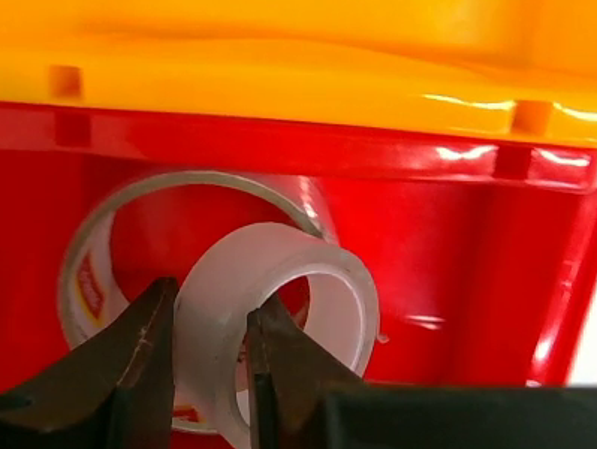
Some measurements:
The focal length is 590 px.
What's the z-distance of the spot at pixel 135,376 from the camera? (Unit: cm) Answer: 8.4 cm
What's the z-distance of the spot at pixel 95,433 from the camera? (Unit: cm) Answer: 6.0 cm
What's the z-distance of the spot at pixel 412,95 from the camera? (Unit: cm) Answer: 11.3 cm
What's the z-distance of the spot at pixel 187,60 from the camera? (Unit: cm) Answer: 11.0 cm
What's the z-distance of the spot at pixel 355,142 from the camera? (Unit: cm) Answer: 11.9 cm
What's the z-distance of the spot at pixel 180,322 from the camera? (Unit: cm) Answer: 13.0 cm
